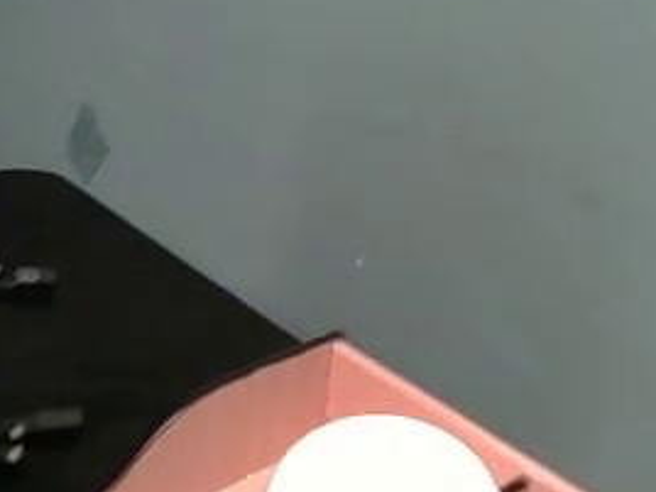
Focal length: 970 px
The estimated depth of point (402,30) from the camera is 0.55 metres.
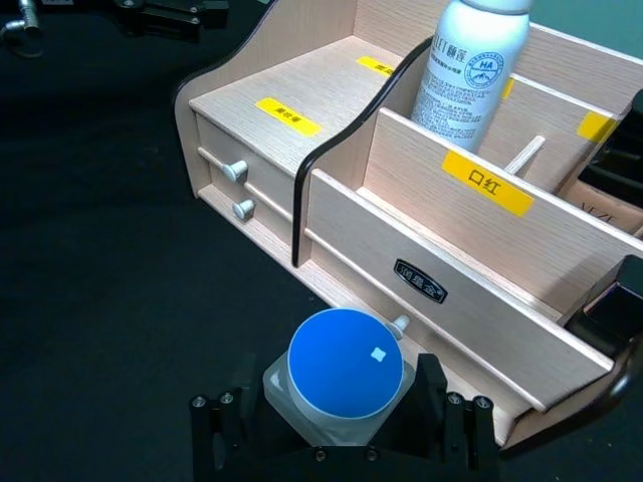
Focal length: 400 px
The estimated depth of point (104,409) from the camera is 0.21 metres.
